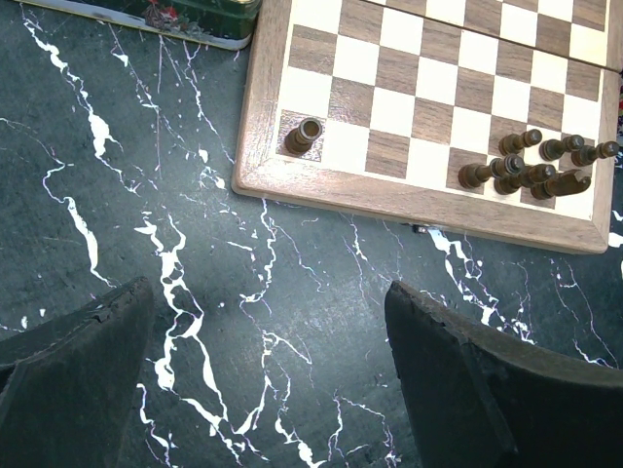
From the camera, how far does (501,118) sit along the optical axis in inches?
12.56

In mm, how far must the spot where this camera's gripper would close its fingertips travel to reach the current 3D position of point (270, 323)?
145

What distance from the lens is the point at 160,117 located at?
0.275 m

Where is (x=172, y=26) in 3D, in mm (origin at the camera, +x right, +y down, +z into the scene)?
(-91, -136, 268)

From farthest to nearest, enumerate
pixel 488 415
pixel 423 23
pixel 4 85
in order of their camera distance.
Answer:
1. pixel 423 23
2. pixel 4 85
3. pixel 488 415

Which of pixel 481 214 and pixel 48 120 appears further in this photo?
pixel 481 214

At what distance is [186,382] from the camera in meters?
0.269

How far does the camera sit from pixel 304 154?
0.275 meters

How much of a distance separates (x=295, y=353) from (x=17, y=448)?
9.13 inches

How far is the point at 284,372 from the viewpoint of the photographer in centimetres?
28.7

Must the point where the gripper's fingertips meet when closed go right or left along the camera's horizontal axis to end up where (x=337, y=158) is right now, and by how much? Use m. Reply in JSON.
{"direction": "right", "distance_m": 0.032}

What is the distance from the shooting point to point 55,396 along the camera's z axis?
79 millimetres

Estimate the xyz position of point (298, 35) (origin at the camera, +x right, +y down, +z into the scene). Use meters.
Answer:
(-0.009, -0.131, 0.279)

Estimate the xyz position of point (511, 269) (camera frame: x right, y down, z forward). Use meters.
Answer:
(0.156, 0.028, 0.343)

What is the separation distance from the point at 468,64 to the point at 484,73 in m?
0.014

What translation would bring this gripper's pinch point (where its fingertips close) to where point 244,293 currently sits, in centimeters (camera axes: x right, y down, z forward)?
(-3.0, 2.1, 13.5)

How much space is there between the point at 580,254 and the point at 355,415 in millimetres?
228

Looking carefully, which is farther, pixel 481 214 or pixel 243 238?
pixel 481 214

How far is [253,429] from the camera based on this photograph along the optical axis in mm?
279

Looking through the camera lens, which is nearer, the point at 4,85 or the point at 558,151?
the point at 4,85

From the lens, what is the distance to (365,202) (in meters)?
0.285

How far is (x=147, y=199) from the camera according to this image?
0.883ft

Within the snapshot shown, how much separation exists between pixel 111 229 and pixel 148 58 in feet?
0.385

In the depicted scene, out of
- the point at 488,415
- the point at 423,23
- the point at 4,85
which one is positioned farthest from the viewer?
the point at 423,23

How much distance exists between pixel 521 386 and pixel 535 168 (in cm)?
24.6

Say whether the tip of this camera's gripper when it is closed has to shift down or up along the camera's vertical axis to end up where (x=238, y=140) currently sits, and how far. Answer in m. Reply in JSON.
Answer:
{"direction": "up", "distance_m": 0.079}

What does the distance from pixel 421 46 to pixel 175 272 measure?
0.759 ft
